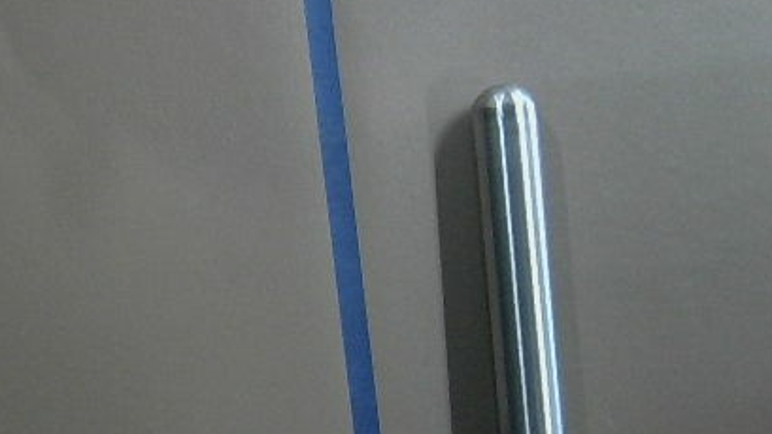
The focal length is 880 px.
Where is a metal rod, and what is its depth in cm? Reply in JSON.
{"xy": [506, 121], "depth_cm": 31.0}
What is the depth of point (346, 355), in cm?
32.7
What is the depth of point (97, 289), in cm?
32.1
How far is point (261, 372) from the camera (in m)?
0.33
